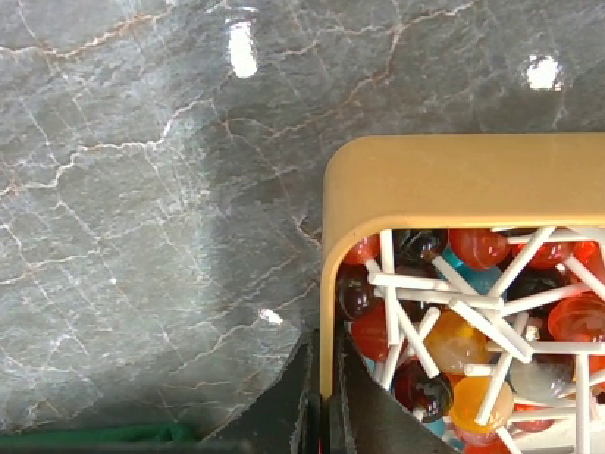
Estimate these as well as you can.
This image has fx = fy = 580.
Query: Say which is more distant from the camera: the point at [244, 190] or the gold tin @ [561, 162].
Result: That would be the point at [244, 190].
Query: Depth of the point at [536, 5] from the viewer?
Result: Around 12.0 cm.
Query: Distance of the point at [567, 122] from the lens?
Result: The camera is 12.9 cm from the point at [567, 122].
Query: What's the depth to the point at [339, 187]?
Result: Somewhere near 11.5 cm.
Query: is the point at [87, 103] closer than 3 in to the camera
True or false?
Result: false
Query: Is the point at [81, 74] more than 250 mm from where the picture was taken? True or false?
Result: false
